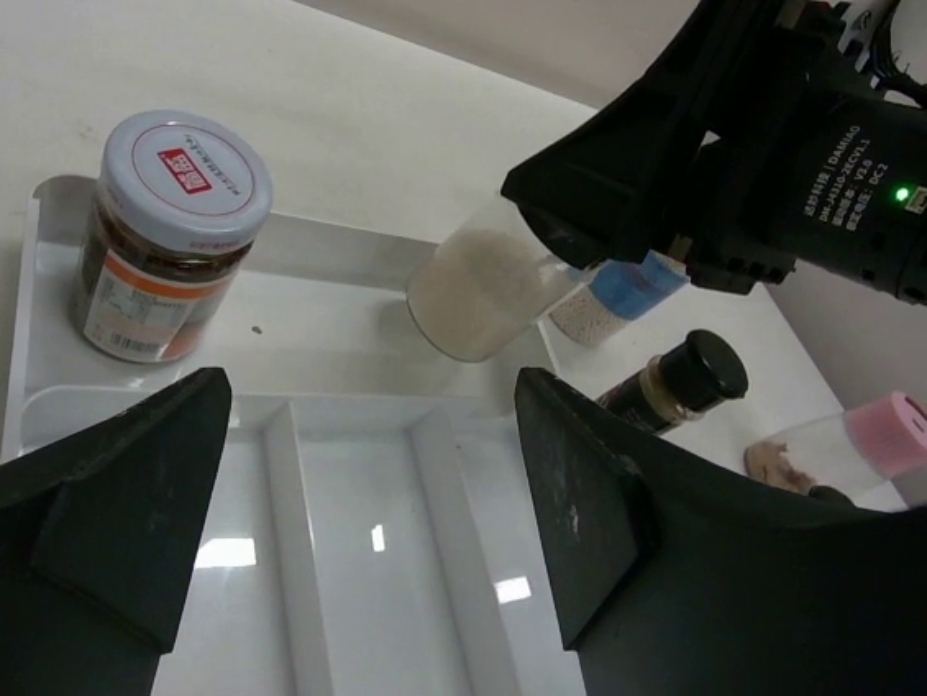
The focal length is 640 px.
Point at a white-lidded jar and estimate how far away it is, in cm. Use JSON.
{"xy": [184, 194], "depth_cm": 22.4}
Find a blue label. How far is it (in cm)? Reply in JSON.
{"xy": [629, 289], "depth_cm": 41.4}
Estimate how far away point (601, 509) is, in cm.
8.7
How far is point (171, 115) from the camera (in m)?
0.24
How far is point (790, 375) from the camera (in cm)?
60.3
